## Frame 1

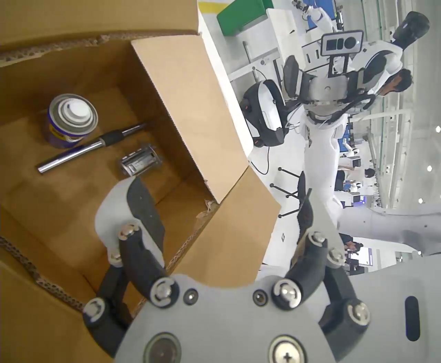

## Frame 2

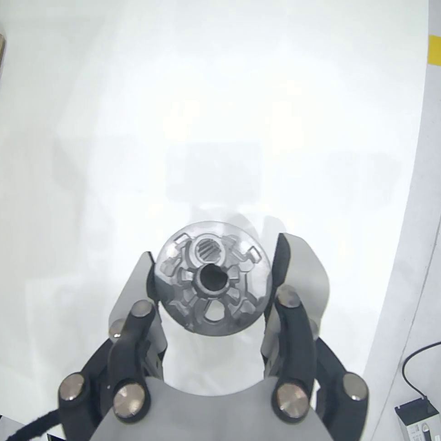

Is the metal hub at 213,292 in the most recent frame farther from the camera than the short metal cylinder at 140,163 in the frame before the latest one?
no

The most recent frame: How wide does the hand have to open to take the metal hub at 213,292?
0.053 m

